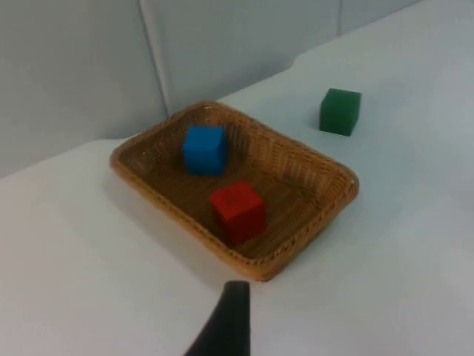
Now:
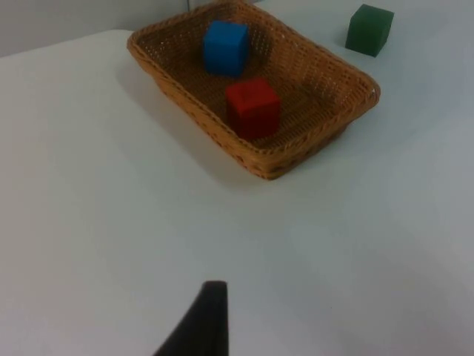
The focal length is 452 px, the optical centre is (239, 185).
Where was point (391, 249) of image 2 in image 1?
[396, 345]
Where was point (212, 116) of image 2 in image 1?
[199, 229]
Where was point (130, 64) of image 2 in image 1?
[115, 175]
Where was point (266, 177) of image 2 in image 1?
[259, 280]
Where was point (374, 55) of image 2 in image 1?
[348, 135]
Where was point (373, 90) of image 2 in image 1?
[352, 181]
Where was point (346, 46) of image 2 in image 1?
[320, 129]
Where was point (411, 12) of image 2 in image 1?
[377, 86]
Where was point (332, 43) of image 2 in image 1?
[306, 126]
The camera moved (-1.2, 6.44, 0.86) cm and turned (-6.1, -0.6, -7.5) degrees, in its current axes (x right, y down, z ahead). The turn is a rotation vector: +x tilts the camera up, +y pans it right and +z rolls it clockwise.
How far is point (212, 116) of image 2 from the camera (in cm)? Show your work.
In image 1: (199, 229)
Lens distortion: small
Corrected for the turn = (199, 229) rotated by (6.1, 0.6, 7.5) degrees = (202, 176)
Disparity in y = 176 - 116 = 60 px
Pixels from centre = 176 - 185 = -9 px
Depth = (focal length * move down - pixels from centre * move ahead) / disparity = (452 * 6.44 - (-9) * 0.86) / 60 = (2910.88 - (-7.74)) / 60 = 2918.62 / 60 = 48.6 cm
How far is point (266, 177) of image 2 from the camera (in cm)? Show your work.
In image 1: (259, 280)
Lens distortion: small
Corrected for the turn = (259, 280) rotated by (6.1, 0.6, 7.5) degrees = (254, 233)
Disparity in y = 233 - 177 = 56 px
Pixels from centre = 233 - 185 = 48 px
Depth = (focal length * move down - pixels from centre * move ahead) / disparity = (452 * 6.44 - 48 * 0.86) / 56 = (2910.88 - 41.28) / 56 = 2869.6 / 56 = 51.2 cm
